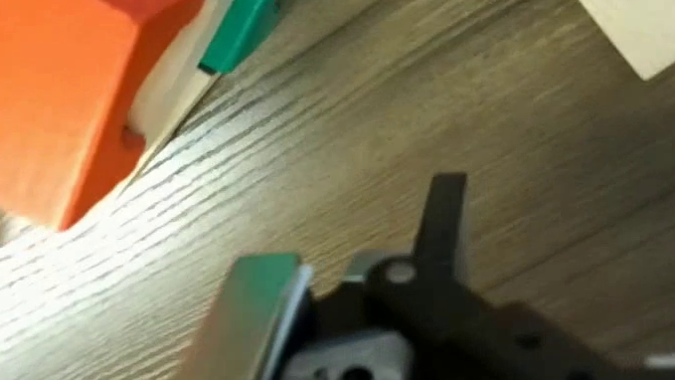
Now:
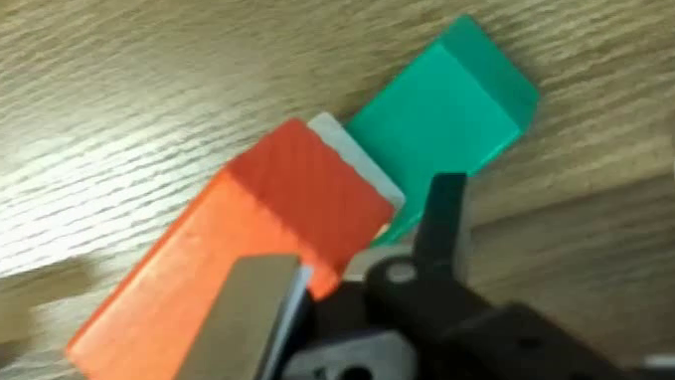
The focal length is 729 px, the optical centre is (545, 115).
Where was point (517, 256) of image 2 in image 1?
[397, 41]
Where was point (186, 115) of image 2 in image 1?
out of view
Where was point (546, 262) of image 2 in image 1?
[426, 40]
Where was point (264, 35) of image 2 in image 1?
out of view
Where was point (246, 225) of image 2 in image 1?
out of view
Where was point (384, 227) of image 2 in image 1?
out of view
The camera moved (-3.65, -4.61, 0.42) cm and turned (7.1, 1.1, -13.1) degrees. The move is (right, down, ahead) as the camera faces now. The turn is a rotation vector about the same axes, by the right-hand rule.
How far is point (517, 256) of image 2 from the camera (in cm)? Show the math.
In image 1: (397, 41)
Lens distortion: small
Without the rotation = (397, 41) rotated by (-7.1, -1.1, 13.1) degrees = (394, 98)
Parallax in y = 98 - 256 = -158 px
Pixels from centre = 98 - 115 = -17 px
Depth = (focal length × move down - pixels from centre × move ahead) / parallax = (729 × (-4.61) - (-17) × 0.42) / (-158) = (-3360.69 - (-7.14)) / (-158) = -3353.55 / (-158) = 21.2 cm
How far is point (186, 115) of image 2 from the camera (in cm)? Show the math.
In image 1: out of view, so can't triangulate
Depth by eye ≈ 21.0 cm
